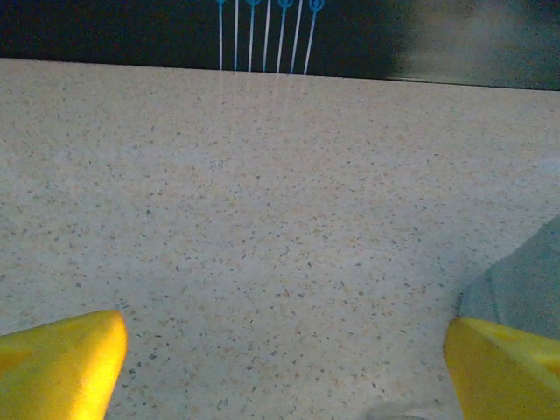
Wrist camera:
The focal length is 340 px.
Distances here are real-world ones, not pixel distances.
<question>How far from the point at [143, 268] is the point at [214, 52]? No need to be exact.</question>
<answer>31 centimetres.</answer>
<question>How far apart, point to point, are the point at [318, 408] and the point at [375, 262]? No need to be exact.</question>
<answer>11 centimetres.</answer>
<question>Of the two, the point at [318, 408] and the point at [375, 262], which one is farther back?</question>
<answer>The point at [375, 262].</answer>
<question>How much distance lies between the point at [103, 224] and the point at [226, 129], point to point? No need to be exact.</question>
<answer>15 centimetres.</answer>
